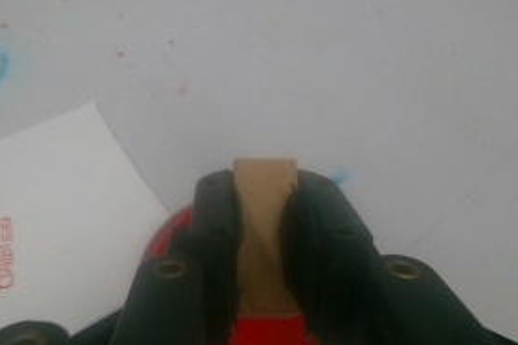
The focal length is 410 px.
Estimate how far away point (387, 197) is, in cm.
19.9
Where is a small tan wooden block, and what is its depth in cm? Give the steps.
Pixel: (264, 176)
Endpoints: (265, 160), (269, 315)
Size in pixels = sqrt((269 - 265)**2 + (315 - 160)**2) = 155 px
Actual size ~ 3.8 cm
Depth = focal length * actual size / size in pixels = 410 * 3.8 / 155 = 10.1 cm
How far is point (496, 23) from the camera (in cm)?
27.2
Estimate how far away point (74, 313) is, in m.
0.160
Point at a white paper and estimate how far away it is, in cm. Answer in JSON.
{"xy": [53, 180], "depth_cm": 18.9}
